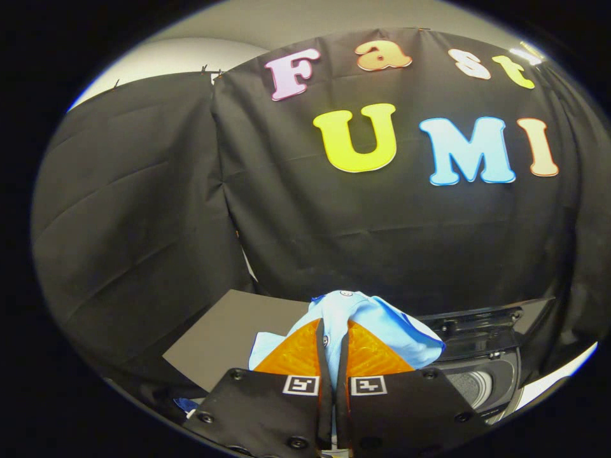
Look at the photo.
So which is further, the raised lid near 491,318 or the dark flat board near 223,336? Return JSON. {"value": "dark flat board"}
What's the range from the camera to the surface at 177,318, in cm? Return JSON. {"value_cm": 72.1}
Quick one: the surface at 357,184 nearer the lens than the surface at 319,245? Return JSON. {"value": true}
